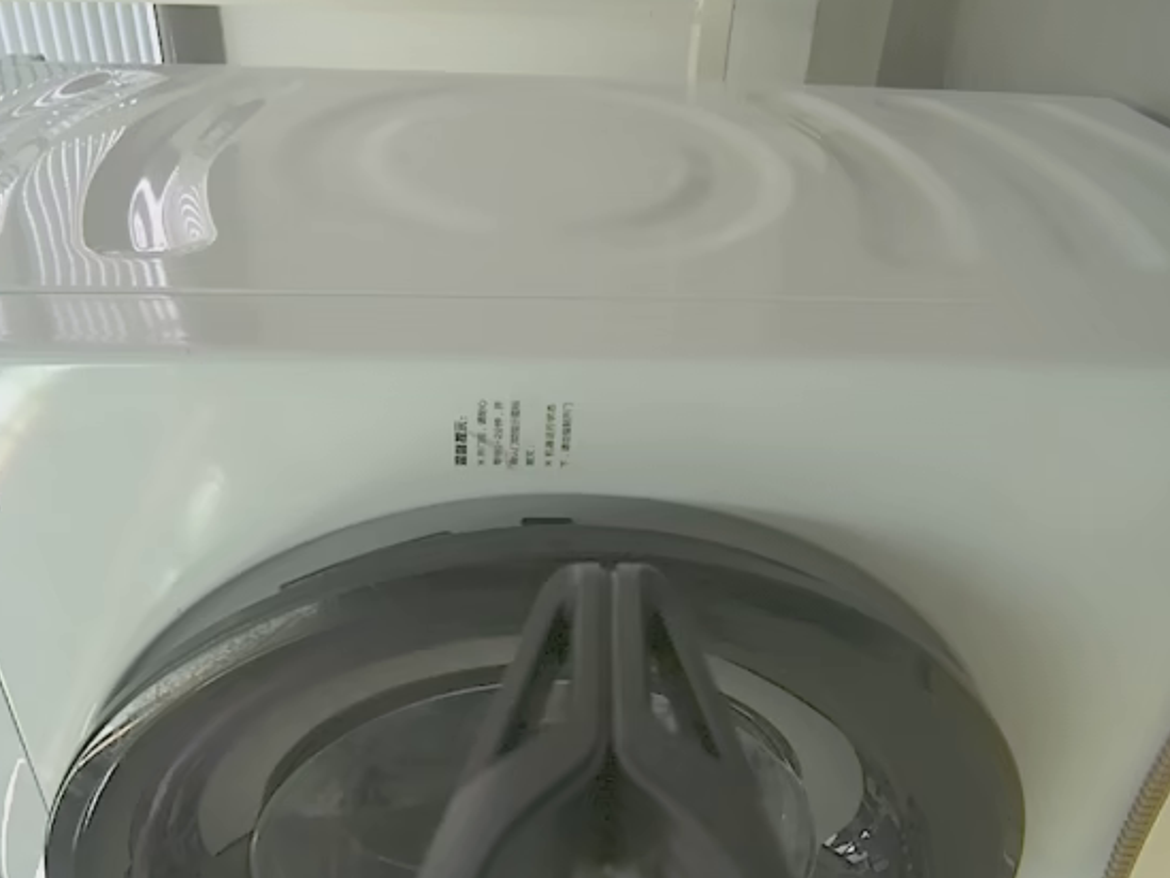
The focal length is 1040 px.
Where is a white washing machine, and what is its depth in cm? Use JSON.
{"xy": [141, 410], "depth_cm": 40.0}
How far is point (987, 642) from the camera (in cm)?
49.5
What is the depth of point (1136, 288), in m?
0.481
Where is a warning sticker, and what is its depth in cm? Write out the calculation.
Pixel: (510, 435)
Edges: (450, 433), (574, 433)
Size in pixels = 574 − 450 = 124 px
Actual size ≈ 4.9 cm
Depth = focal length × actual size ÷ size in pixels = 1040 × 4.9 ÷ 124 = 41.1 cm
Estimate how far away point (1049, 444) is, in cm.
43.6
